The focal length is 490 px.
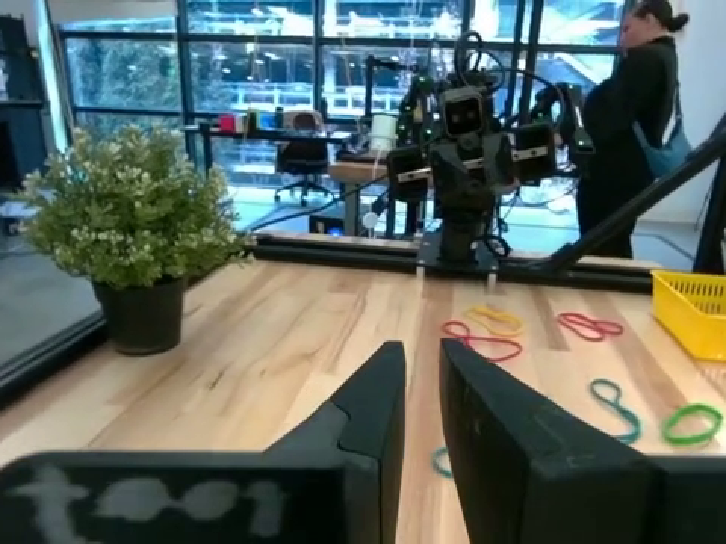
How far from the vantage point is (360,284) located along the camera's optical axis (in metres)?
0.714

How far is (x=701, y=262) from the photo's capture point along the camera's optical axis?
69.0 centimetres

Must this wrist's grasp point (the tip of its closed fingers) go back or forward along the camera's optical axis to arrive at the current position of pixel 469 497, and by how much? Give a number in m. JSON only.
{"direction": "back", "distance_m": 0.028}

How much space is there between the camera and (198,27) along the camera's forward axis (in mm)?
4121

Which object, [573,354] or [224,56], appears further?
[224,56]

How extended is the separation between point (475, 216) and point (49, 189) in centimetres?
52.8

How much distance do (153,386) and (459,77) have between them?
492mm

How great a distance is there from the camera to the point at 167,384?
449 millimetres

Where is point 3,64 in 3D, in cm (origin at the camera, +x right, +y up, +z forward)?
(-275.2, 159.5, 384.4)

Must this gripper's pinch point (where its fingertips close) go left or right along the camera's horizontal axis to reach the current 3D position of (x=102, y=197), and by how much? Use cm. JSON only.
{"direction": "left", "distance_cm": 22.9}

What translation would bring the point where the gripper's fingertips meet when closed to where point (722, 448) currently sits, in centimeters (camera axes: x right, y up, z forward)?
(27.5, -12.1, 26.8)

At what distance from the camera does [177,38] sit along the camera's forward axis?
417.4 centimetres

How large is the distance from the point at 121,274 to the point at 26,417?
134 mm

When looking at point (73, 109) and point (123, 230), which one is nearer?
point (123, 230)

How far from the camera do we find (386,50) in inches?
154.21

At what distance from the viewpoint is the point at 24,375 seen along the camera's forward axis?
1.401ft

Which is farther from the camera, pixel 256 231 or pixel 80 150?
pixel 256 231

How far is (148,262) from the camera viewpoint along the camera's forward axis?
0.416m

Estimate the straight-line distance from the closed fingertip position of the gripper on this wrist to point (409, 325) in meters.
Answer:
0.480

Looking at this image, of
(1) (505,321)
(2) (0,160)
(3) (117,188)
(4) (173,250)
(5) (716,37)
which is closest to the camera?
(3) (117,188)

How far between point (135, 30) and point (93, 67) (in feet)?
1.753

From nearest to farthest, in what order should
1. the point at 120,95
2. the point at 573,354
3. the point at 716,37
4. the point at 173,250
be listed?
the point at 173,250, the point at 573,354, the point at 716,37, the point at 120,95

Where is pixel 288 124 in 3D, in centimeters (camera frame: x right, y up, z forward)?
(-58.7, 116.5, 390.7)

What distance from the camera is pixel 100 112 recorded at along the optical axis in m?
4.496

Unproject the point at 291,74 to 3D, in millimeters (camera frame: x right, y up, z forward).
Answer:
(-587, 1625, 4068)

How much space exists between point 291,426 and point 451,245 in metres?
0.442

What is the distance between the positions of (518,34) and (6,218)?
4094 millimetres
